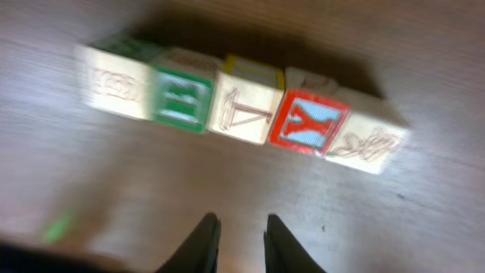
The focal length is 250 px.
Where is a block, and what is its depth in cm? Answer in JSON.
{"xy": [250, 82], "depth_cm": 11.2}
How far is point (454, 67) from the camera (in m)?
0.125
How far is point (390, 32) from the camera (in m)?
0.120
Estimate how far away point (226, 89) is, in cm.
11.5
